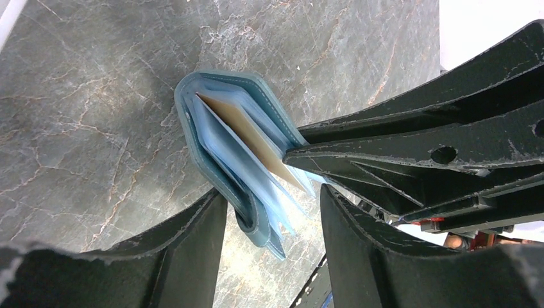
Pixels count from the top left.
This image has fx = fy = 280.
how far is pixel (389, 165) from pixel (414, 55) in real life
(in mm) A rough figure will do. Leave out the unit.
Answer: 377
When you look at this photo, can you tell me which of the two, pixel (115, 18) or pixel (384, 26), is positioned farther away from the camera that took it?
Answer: pixel (384, 26)
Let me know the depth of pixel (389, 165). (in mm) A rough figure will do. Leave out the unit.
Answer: 141
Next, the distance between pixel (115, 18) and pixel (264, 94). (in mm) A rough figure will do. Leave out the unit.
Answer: 87
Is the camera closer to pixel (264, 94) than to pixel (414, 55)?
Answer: yep
